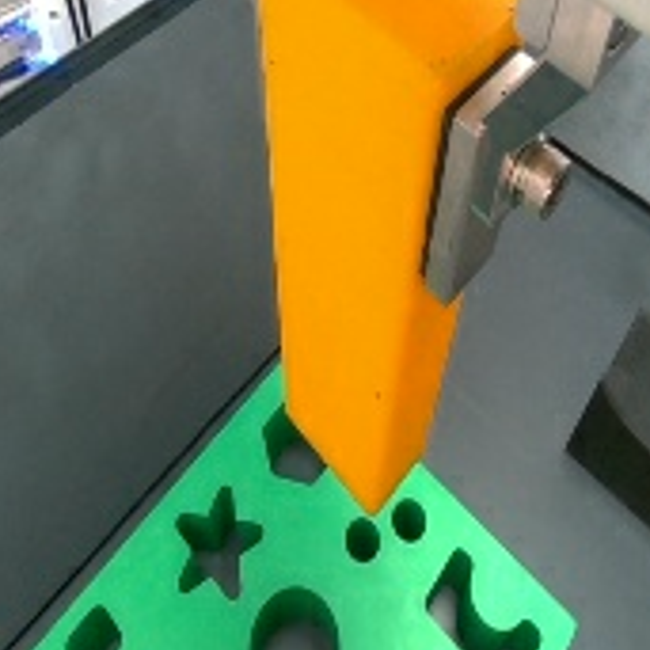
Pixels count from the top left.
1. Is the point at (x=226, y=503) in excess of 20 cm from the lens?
Yes.
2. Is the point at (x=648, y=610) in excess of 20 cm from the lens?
Yes.
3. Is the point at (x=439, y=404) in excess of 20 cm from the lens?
Yes.
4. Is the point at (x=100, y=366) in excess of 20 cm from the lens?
Yes.
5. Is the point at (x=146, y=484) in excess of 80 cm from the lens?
No.
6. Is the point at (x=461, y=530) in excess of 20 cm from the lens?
Yes.
